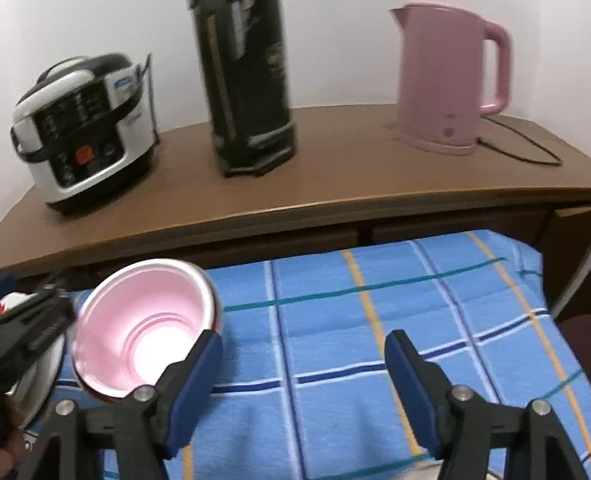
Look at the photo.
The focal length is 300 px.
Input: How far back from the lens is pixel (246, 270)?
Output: Maybe 0.289 m.
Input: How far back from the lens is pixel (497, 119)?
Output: Maybe 0.567 m.
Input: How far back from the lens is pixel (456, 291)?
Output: Maybe 0.243 m.
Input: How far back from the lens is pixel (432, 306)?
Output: Maybe 0.234 m.
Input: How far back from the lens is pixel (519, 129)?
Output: Maybe 0.525 m.
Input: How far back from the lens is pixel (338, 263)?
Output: Maybe 0.285 m.
